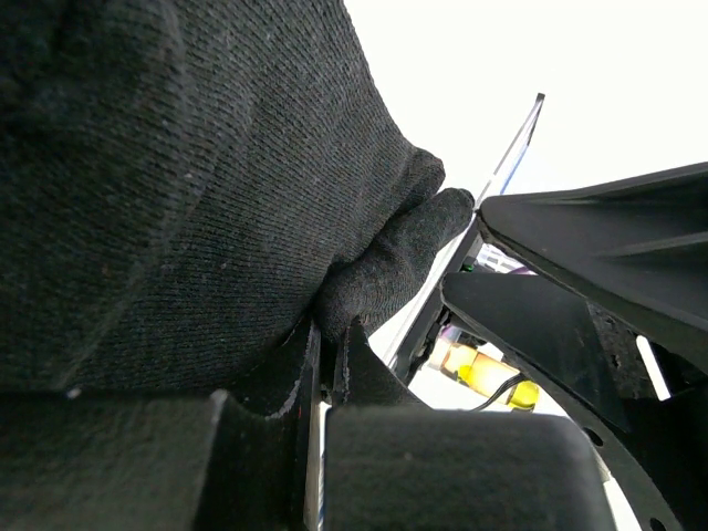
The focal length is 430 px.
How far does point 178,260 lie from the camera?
78mm

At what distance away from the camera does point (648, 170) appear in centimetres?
52.1

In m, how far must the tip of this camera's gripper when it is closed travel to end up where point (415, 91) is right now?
0.087

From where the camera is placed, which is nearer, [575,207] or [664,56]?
[575,207]

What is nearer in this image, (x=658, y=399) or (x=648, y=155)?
(x=658, y=399)

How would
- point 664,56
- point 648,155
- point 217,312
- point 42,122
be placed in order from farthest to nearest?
point 648,155 > point 664,56 > point 217,312 > point 42,122

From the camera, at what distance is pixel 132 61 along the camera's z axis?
0.050 m

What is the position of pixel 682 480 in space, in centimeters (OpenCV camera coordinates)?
(11.2, 7.2, 14.6)

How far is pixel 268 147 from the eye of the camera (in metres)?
0.086

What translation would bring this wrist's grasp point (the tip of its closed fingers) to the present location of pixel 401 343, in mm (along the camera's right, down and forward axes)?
(43, 39, 178)

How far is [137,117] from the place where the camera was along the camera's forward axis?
0.053 metres

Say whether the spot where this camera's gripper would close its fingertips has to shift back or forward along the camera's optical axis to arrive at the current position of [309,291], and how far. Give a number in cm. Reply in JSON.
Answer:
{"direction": "back", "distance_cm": 2.3}

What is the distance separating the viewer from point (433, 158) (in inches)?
6.44

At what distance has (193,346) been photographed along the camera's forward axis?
0.090 metres

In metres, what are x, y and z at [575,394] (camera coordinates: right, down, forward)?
(0.081, 0.046, 0.156)

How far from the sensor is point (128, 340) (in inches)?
2.92

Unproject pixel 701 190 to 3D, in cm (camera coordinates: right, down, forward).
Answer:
(10.5, -2.3, 12.9)

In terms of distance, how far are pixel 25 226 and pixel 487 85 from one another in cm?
25.2

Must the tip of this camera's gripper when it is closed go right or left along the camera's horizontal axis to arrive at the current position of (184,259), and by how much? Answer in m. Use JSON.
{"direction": "left", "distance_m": 0.025}

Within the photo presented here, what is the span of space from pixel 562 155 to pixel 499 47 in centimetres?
39.0

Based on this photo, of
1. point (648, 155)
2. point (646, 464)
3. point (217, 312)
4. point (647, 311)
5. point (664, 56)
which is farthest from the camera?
point (648, 155)

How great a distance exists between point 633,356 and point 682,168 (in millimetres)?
74

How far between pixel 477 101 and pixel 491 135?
3.70 inches

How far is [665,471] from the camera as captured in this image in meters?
0.147

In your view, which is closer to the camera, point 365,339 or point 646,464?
point 365,339

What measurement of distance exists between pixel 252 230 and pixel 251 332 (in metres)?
0.029

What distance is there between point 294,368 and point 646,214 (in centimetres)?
11.5
